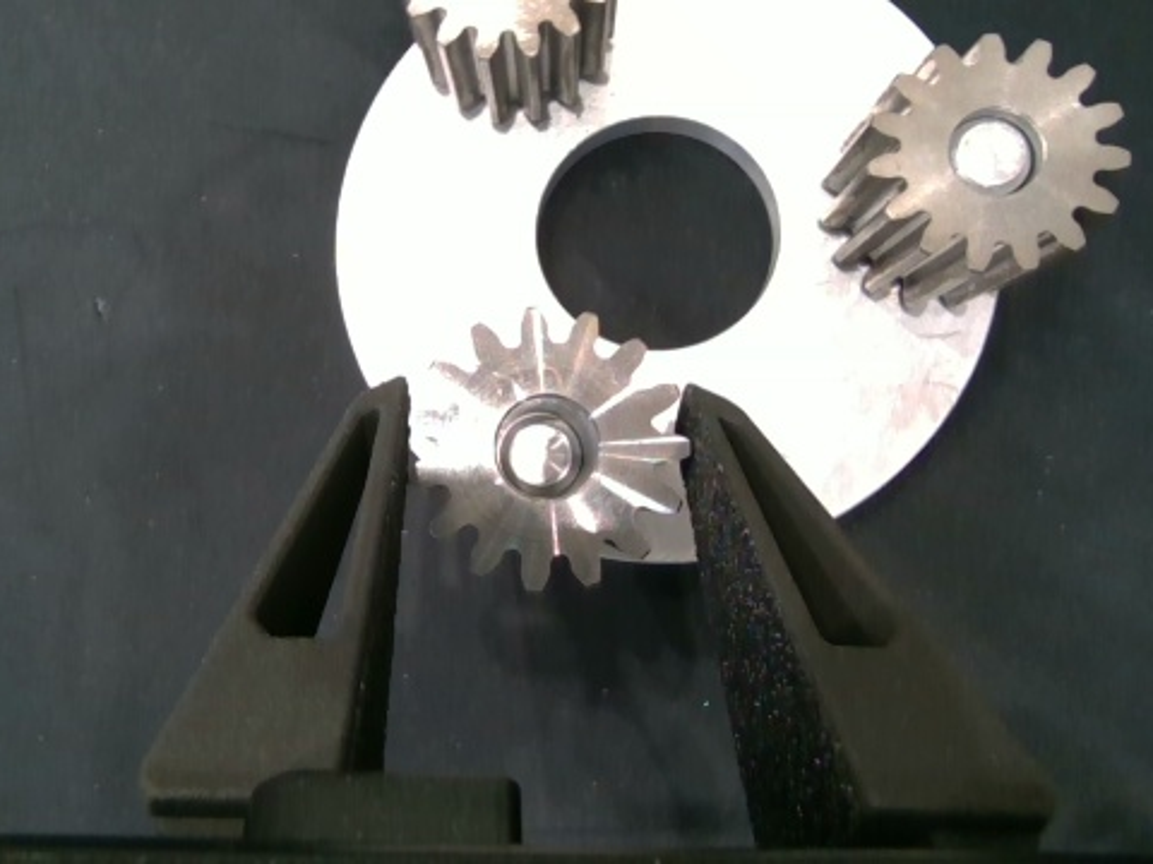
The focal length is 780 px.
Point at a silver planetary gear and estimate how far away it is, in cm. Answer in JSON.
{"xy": [962, 183], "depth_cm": 13.6}
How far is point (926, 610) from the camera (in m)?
0.17
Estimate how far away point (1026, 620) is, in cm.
16.3
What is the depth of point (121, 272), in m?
0.18
